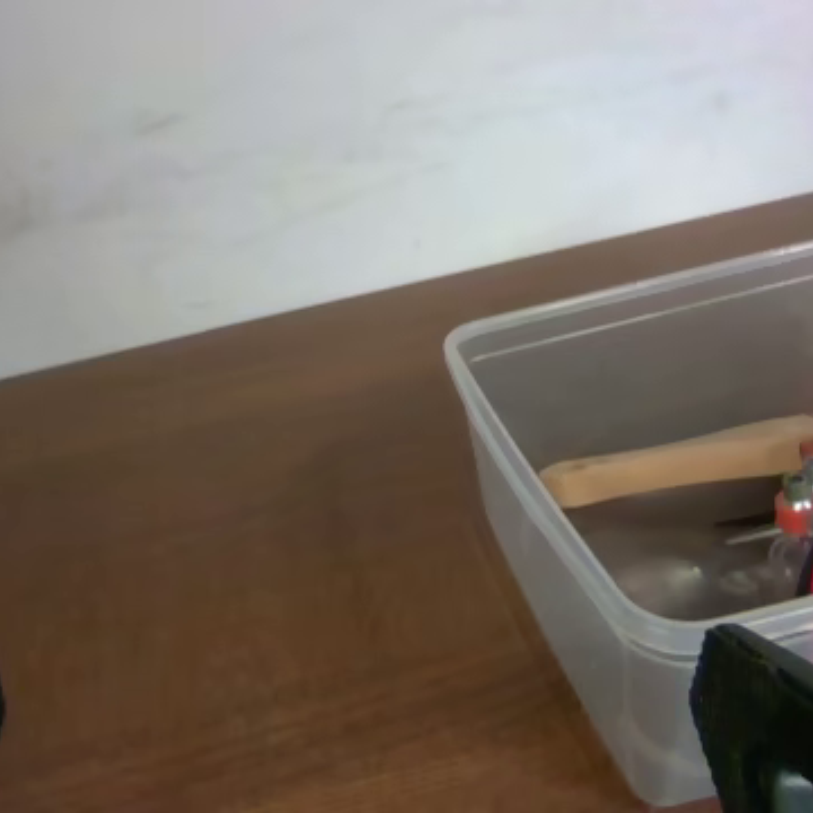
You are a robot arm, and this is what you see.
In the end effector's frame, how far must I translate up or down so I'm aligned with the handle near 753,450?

down: 0.090 metres

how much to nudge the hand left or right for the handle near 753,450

right: 0.181 metres

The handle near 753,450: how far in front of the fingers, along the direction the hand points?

approx. 0.217 metres

